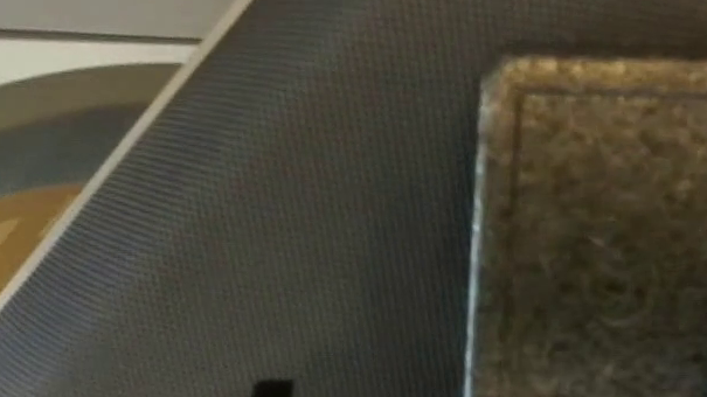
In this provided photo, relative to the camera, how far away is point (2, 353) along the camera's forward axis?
21.0 centimetres

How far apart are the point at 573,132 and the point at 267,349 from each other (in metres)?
0.084

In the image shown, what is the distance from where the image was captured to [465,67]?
172mm

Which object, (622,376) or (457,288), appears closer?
(622,376)

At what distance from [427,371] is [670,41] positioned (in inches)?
3.21

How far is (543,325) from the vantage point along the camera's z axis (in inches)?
6.16

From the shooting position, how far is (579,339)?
15.6 cm

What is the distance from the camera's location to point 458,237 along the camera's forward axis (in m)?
0.176

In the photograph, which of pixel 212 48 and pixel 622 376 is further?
pixel 212 48

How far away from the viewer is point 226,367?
0.194 m

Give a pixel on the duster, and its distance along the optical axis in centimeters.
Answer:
(608,310), 15.4 centimeters

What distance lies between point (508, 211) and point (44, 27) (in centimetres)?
50.1

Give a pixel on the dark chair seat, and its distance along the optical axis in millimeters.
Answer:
(269, 251), 187 millimeters

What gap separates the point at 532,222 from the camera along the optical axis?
15.4 centimetres

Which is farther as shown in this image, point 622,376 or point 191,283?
point 191,283

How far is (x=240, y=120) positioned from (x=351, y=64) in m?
0.027

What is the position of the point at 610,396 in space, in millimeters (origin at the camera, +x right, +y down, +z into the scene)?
(48, 37, 156)

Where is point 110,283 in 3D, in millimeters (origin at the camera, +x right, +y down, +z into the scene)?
(-56, 20, 198)

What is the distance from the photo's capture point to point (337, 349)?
0.613 ft
